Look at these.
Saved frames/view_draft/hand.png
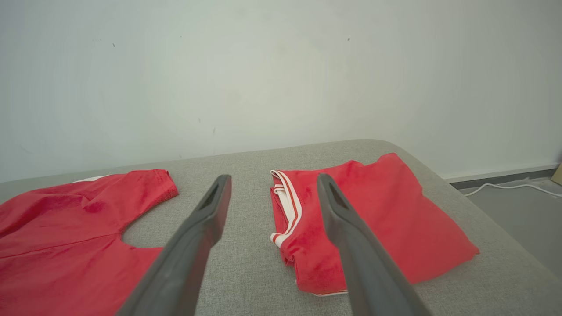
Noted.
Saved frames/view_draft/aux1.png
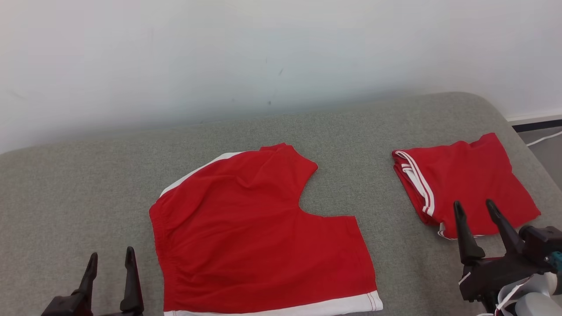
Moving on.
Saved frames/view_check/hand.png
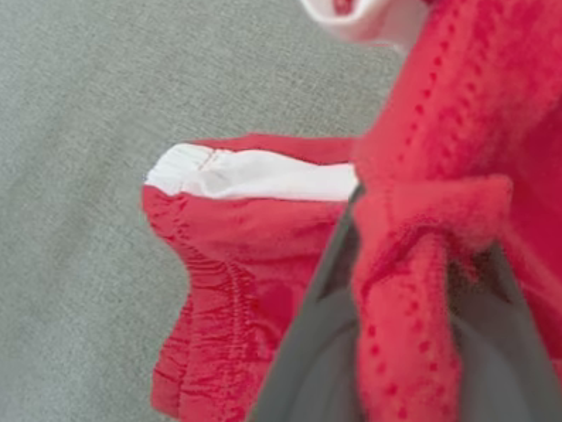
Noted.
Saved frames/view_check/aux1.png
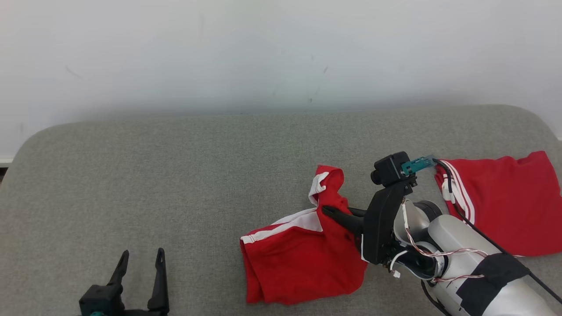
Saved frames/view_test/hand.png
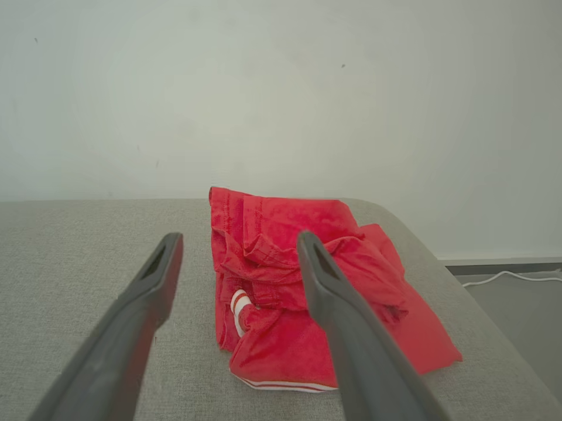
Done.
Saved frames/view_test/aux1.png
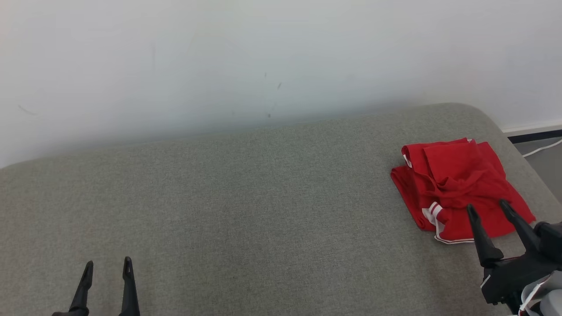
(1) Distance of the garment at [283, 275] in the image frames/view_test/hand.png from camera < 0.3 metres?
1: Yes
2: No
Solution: 1
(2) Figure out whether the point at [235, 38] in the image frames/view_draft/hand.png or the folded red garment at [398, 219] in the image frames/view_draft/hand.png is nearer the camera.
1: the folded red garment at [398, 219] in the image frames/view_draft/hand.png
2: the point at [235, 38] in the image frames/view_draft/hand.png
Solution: 1
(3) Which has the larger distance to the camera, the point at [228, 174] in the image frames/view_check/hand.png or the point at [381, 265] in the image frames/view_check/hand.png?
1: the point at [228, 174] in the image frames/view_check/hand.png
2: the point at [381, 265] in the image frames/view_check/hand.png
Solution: 1
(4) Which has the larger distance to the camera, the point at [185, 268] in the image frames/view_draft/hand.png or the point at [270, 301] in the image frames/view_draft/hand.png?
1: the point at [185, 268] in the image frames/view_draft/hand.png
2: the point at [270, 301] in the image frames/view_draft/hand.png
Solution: 2
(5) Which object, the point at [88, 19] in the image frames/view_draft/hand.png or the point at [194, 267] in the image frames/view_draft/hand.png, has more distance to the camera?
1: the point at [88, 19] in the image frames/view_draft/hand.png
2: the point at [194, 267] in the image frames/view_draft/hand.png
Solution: 1
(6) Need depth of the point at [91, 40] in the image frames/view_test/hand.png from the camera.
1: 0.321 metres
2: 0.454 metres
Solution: 2
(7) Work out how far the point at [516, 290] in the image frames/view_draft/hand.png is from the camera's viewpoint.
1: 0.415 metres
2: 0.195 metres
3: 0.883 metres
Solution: 2
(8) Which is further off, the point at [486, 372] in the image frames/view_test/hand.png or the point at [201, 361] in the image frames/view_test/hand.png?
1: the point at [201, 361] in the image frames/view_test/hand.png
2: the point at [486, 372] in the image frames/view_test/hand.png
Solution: 2
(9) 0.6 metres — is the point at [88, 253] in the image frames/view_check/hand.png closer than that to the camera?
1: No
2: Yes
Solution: 2
